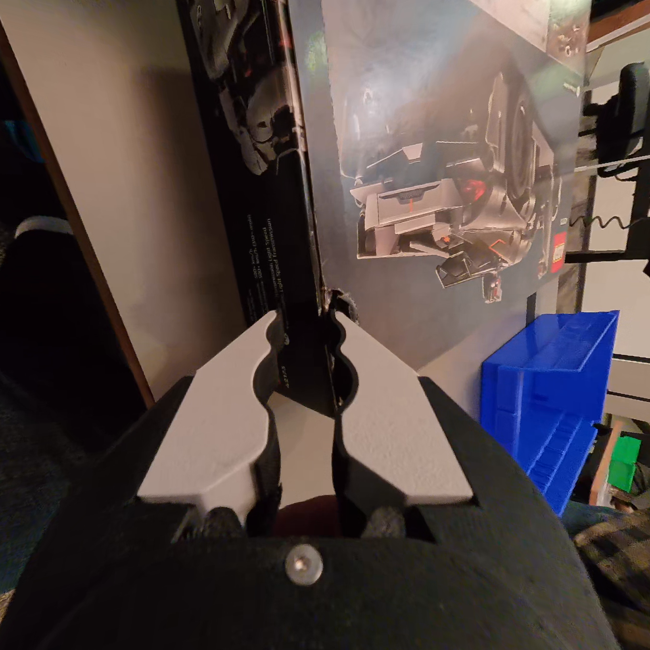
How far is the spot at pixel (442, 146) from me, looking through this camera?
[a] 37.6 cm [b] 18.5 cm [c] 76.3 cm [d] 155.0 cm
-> [b] 18.5 cm
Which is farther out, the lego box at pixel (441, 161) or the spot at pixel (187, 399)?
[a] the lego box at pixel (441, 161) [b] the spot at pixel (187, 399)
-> [a] the lego box at pixel (441, 161)
